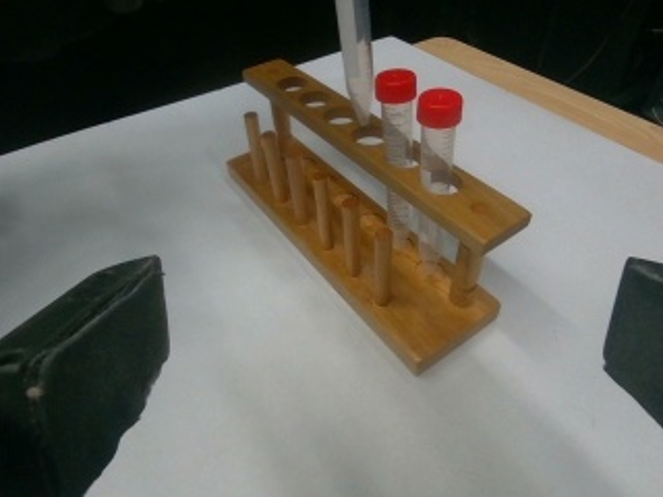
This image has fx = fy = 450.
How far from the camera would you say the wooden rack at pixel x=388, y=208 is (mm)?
282
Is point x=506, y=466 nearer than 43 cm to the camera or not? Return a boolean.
True
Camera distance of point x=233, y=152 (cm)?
42.4
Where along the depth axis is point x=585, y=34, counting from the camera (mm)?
1315
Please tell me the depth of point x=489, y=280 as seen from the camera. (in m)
0.300
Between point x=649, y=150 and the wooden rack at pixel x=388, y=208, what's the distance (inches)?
12.5
